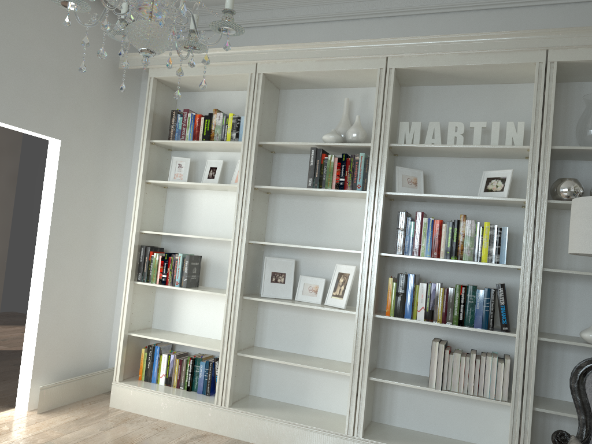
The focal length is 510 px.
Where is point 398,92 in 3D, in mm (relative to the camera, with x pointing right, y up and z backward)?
(744, 941, -3715)

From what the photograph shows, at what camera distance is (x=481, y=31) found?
3.61 metres

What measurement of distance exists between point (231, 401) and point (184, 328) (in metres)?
0.85

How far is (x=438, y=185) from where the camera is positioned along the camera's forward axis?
3624mm

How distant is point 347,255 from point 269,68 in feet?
4.90

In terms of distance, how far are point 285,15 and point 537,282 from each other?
2.76 meters

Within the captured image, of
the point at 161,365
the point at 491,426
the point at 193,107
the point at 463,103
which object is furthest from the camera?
the point at 193,107

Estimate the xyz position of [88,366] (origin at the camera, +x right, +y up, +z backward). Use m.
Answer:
(-1.73, -1.20, -4.26)

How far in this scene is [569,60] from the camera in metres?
3.04

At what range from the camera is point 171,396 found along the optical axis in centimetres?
380

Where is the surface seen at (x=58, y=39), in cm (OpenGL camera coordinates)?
(-174, 133, -375)

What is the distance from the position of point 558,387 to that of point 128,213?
3.60 m

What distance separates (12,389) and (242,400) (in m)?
1.94

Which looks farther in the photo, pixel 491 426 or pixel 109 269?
pixel 109 269

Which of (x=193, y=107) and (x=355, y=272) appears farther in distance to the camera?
(x=193, y=107)

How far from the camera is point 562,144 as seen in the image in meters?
3.36

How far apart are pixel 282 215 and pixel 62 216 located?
66.1 inches

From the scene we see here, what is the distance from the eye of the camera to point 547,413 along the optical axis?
3258mm

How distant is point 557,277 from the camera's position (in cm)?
331

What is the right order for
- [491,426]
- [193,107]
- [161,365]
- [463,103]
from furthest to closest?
[193,107] > [161,365] > [463,103] > [491,426]

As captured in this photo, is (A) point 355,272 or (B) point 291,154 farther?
(B) point 291,154

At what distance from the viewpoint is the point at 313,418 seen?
11.7 ft

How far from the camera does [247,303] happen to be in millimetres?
3853
